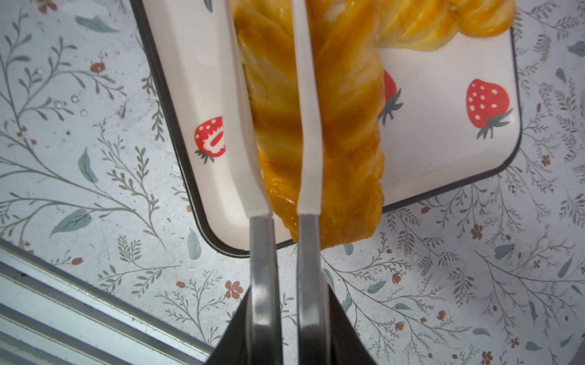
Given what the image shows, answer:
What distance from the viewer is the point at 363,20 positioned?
117 mm

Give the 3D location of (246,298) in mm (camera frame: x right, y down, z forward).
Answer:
(-18, 47, 84)

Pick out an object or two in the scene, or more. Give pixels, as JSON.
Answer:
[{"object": "plaited loaf", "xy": [345, 132]}]

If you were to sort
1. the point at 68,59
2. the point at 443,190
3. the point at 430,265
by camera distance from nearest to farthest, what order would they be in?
the point at 68,59
the point at 443,190
the point at 430,265

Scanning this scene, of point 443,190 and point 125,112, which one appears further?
point 443,190

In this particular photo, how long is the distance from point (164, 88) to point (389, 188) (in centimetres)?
22.8

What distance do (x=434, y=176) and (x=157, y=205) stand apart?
11.23 inches

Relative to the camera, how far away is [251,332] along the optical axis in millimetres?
63

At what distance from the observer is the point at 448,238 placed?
243mm

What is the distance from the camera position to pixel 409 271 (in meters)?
0.237

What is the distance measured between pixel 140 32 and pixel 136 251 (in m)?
0.172

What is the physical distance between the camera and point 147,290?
19.0 centimetres

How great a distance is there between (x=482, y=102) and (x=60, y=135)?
41.6cm

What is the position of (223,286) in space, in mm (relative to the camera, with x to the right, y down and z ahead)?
(-66, 101, 201)

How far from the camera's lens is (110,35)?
0.556 ft

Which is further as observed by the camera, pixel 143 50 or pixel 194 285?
pixel 194 285

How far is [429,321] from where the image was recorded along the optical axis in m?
0.248

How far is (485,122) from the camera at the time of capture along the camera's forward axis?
0.234 m
